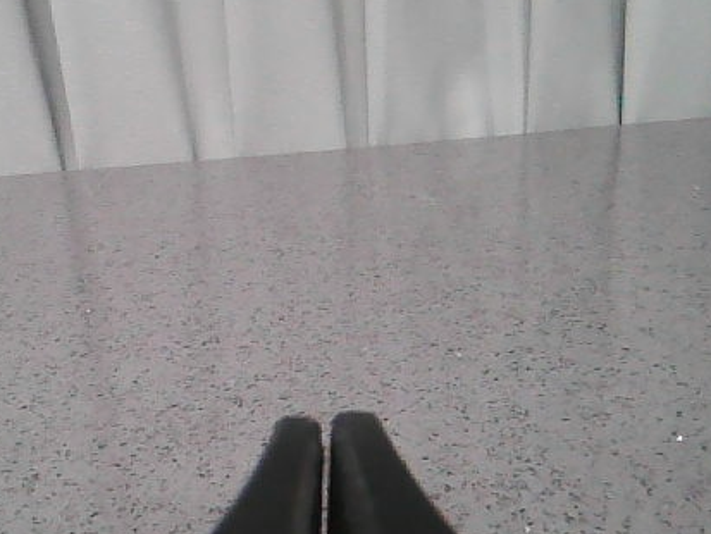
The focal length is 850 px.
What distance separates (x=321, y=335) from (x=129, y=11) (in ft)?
1.346

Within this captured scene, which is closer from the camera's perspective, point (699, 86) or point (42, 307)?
point (42, 307)

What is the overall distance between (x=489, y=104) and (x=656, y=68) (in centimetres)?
15.1

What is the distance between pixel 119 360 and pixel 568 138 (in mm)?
485

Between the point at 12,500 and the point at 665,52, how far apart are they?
67.2 centimetres

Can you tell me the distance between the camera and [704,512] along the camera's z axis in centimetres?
29.1

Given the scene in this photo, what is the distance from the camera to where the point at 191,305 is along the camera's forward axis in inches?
18.43

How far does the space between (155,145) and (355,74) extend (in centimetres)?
18.9

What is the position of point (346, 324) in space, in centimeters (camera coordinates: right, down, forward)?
(-0.5, 2.9, 43.5)

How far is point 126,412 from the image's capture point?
36.7 cm

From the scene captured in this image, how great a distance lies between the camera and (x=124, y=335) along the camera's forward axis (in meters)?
0.437

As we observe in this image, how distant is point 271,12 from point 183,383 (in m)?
0.425

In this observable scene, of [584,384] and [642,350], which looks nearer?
[584,384]

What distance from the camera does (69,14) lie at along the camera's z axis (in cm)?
69.7

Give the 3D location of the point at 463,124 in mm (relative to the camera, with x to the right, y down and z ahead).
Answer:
(100, -131, 784)

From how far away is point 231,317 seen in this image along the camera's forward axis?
45.1 cm

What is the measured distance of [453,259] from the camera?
512mm

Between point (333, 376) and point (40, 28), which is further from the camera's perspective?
point (40, 28)

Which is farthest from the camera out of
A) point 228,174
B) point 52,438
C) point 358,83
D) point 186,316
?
point 358,83

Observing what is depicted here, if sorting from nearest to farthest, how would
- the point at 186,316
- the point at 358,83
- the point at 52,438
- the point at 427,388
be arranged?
the point at 52,438, the point at 427,388, the point at 186,316, the point at 358,83

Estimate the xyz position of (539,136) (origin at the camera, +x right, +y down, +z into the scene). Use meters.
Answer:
(0.165, -0.117, 0.767)

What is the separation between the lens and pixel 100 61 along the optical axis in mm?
714

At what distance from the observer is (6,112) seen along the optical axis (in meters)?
0.720
